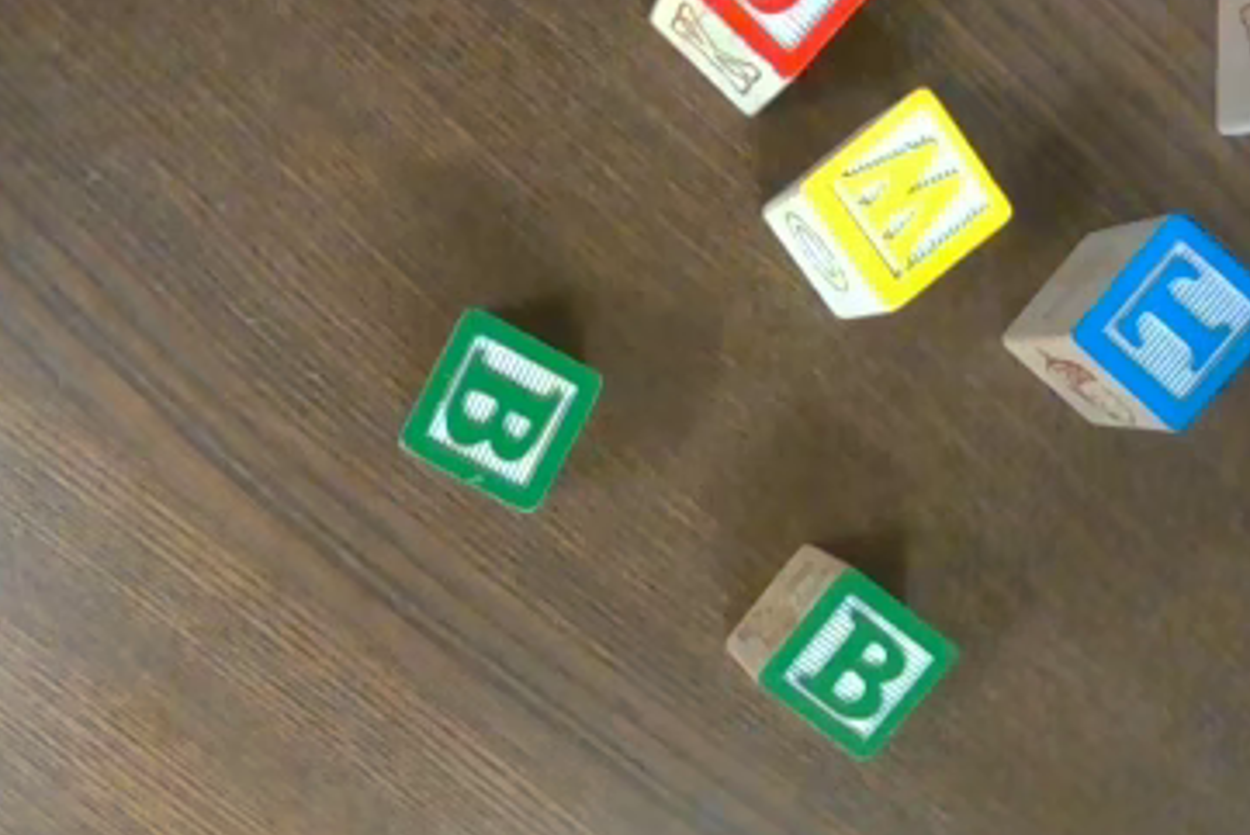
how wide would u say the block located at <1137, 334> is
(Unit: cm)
about 4.0 cm
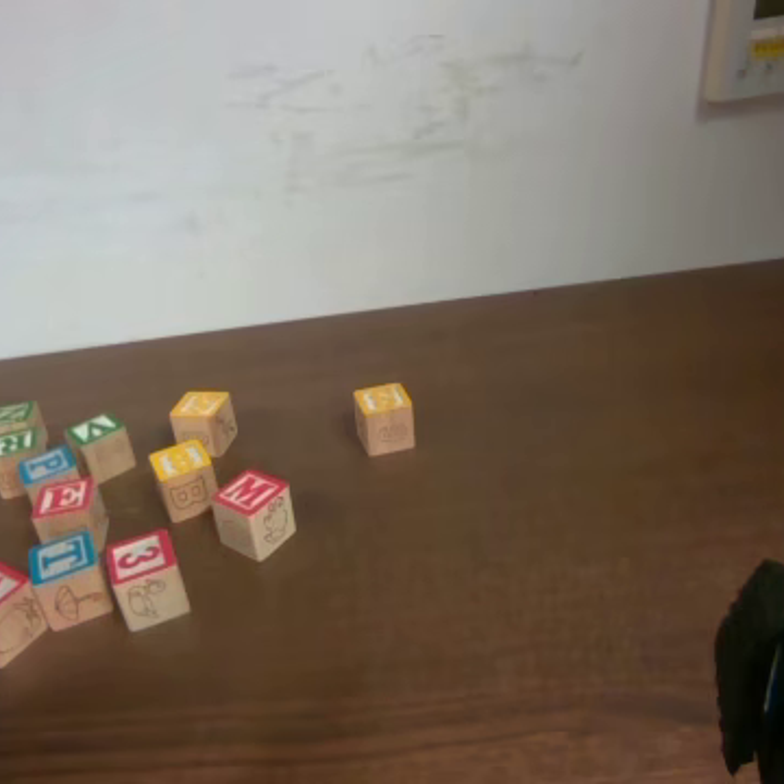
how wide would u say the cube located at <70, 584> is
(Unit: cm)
about 3.1 cm
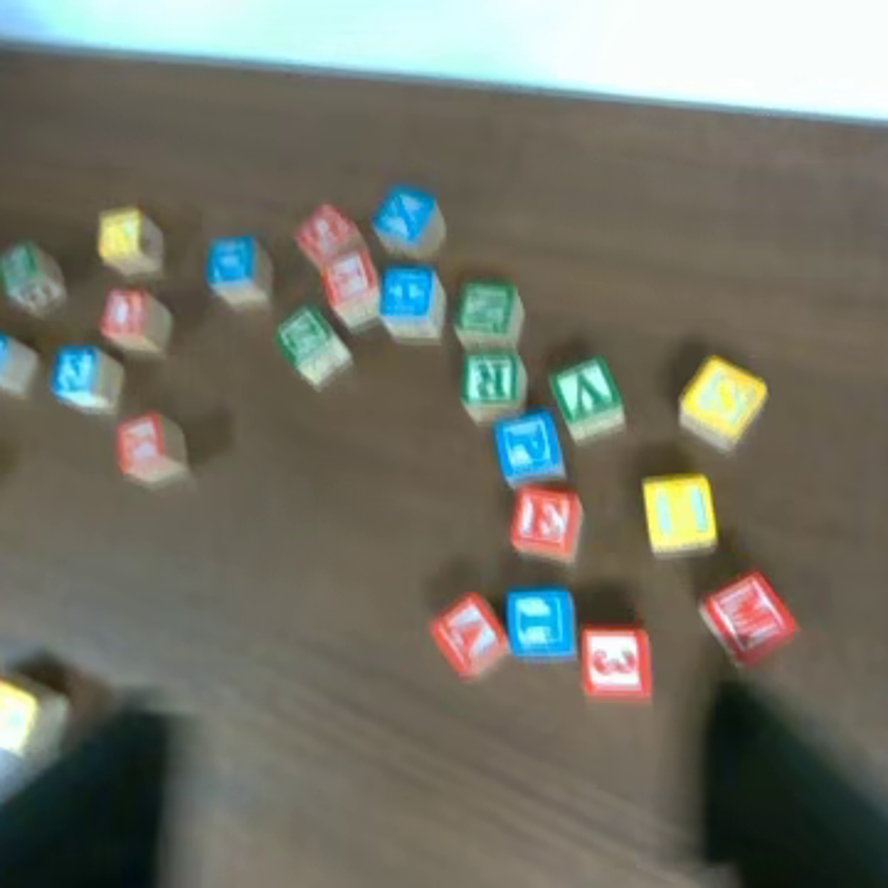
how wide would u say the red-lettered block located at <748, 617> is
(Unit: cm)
about 3.3 cm
